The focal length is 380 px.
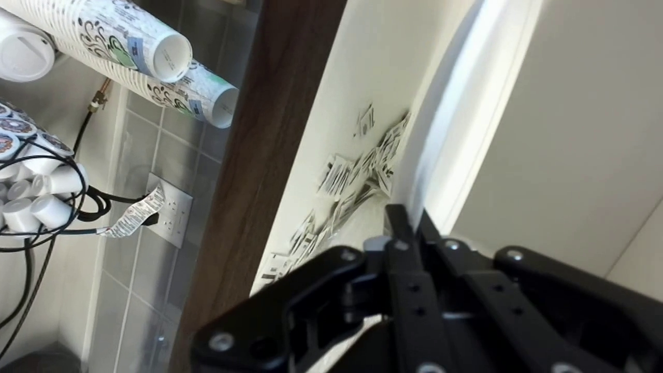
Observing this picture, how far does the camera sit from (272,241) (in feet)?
0.940

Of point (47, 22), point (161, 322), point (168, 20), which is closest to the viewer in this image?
point (47, 22)

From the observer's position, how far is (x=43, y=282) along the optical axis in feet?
2.918

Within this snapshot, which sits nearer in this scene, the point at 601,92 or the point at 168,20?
the point at 601,92

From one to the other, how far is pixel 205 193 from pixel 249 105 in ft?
1.659

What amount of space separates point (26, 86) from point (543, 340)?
0.888 m

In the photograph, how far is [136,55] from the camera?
17.26 inches

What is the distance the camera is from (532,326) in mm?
82

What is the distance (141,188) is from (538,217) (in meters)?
0.733

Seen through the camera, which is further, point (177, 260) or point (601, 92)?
point (177, 260)

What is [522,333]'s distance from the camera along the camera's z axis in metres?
0.079

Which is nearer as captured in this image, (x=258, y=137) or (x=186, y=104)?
(x=258, y=137)

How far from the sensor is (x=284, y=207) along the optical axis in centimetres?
27.8

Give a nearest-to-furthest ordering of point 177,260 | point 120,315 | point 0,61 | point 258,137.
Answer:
1. point 258,137
2. point 0,61
3. point 177,260
4. point 120,315

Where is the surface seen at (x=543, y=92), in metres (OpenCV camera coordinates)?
(0.252, -0.115, 0.458)

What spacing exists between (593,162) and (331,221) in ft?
1.068

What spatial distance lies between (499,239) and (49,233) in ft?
2.205

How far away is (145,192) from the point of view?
2.593ft

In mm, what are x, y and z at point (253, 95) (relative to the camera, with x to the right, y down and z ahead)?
(-55, -63, 259)

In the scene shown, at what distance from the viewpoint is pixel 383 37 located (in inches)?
11.47

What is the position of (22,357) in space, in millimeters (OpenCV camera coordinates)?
(-773, 420, 944)

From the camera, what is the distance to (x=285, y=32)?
0.790 feet

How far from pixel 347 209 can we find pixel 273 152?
0.175 metres
